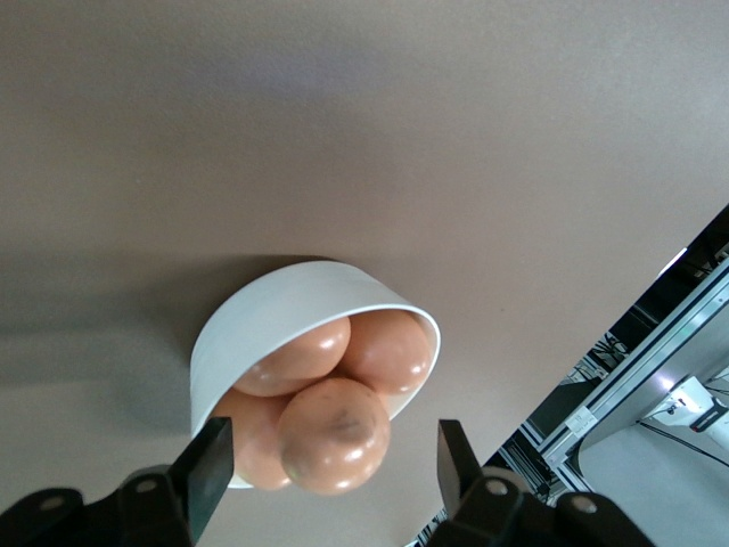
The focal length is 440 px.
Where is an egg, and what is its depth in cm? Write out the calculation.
Position in the image: (335, 424)
Opposite edges: (334, 378), (334, 494)
Span in pixels = 494 - 378 = 116 px
Real span ~ 4.4 cm
Distance from the camera = focal length * real span / span in pixels = 440 * 4.4 / 116 = 16.7 cm
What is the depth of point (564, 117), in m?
0.23
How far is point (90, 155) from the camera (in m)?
0.13
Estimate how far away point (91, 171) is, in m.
0.13
